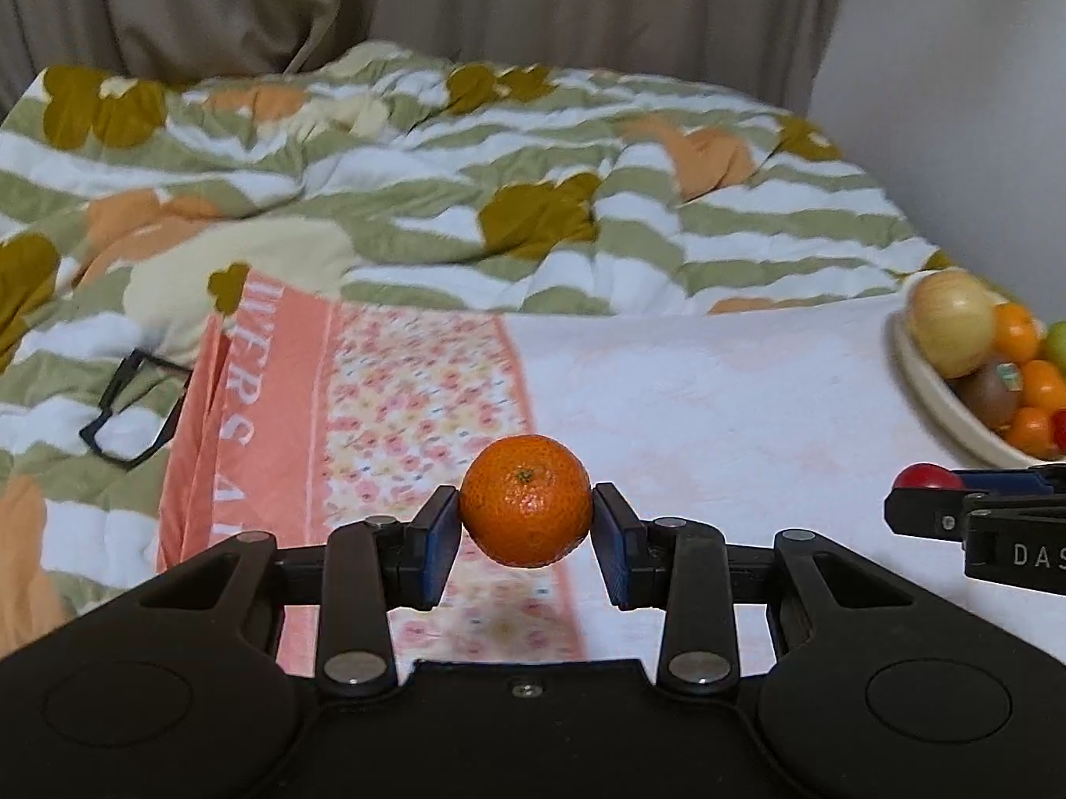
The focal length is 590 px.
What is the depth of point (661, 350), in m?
0.352
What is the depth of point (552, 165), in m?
0.835
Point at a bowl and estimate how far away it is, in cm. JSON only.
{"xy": [950, 417], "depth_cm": 30.2}
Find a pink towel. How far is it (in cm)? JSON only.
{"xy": [723, 401], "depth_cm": 32.7}
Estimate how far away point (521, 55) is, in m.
1.256
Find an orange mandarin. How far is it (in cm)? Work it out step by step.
Pixel: (525, 499)
Opposite edges: (526, 434), (526, 569)
Apparent size = 569 - 434 = 135 px
Actual size ≈ 3.4 cm
Depth = focal length · actual size / apparent size = 590 · 3.4 / 135 = 14.9 cm
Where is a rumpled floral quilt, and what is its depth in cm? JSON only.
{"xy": [386, 167], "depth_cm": 76.7}
